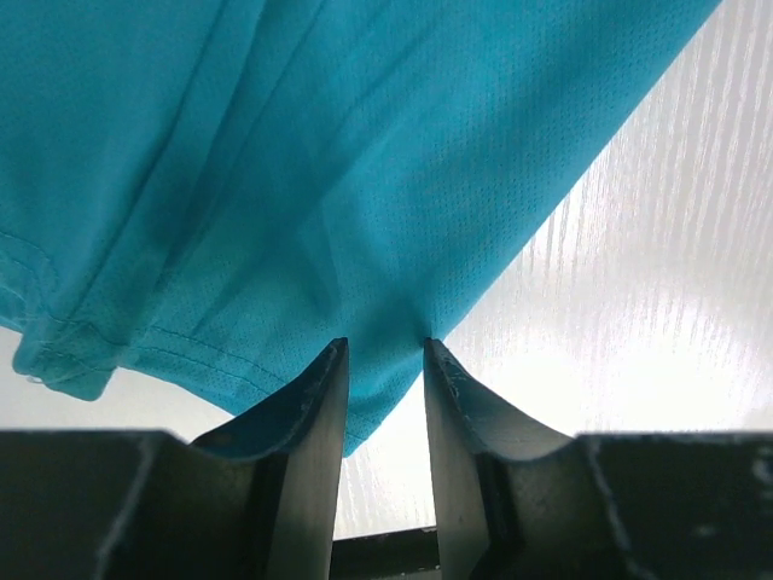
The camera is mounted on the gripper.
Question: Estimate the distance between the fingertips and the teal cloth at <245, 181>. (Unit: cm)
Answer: 6.7 cm

